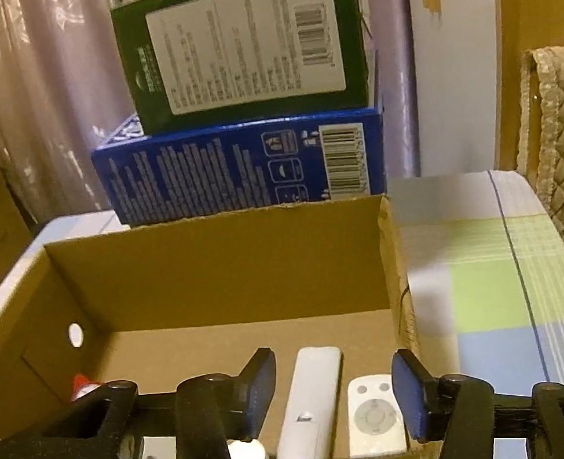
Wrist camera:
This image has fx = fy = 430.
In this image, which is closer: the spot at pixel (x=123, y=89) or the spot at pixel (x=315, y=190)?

the spot at pixel (x=315, y=190)

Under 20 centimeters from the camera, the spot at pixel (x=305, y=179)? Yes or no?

no

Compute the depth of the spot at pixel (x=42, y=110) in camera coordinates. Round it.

149 centimeters

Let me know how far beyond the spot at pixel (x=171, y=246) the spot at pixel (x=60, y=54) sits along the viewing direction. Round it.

98 centimeters

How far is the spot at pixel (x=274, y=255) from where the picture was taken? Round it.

37 centimeters

